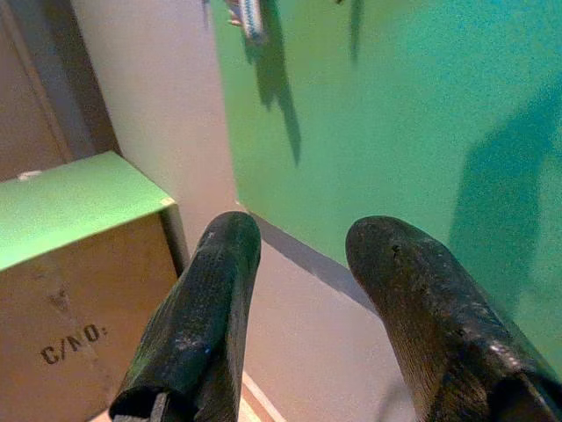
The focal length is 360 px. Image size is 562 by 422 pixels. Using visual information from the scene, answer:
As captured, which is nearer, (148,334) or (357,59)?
(148,334)

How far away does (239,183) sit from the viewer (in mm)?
447

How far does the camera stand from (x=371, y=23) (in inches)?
8.52

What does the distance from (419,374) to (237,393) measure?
3.7 centimetres

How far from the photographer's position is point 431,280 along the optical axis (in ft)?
0.22

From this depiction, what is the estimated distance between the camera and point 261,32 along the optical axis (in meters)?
0.27

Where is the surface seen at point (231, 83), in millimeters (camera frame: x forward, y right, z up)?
(376, -51, 133)

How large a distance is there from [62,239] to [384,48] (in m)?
0.67

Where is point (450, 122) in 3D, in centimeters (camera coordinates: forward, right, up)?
(20.0, 9.7, 4.9)

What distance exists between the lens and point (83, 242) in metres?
0.69

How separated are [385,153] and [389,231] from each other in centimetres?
17.2

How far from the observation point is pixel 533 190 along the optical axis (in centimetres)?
17.9

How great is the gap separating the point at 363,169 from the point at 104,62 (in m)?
0.80

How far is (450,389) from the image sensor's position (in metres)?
0.06

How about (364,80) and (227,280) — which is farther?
(364,80)

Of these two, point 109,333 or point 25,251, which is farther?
point 109,333

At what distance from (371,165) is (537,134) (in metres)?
0.10

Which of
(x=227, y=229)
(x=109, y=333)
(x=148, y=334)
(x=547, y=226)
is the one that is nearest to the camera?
(x=148, y=334)

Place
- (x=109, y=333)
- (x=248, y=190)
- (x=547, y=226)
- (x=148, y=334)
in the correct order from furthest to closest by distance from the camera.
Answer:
(x=109, y=333) > (x=248, y=190) > (x=547, y=226) > (x=148, y=334)

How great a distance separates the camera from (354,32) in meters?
0.23

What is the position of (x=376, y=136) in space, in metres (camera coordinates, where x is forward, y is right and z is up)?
(0.244, 0.066, 0.049)

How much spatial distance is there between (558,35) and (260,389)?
0.79 metres

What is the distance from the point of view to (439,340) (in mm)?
61
